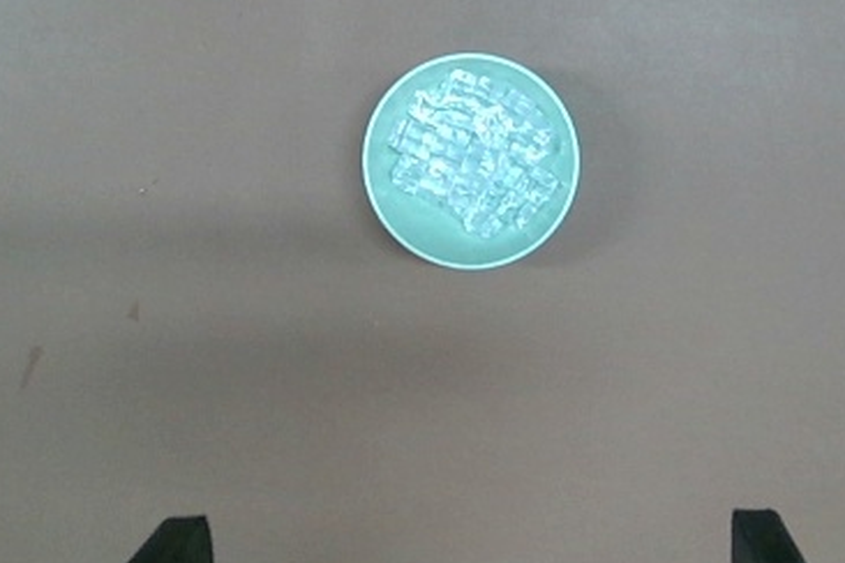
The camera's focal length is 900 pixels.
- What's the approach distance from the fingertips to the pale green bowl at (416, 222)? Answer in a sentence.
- The pale green bowl at (416, 222) lies ahead of the gripper tips, along the gripper axis, by 42.0 centimeters.
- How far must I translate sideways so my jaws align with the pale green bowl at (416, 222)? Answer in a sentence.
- In the left-right direction, the pale green bowl at (416, 222) is displaced from the claw by 6.0 centimeters left.
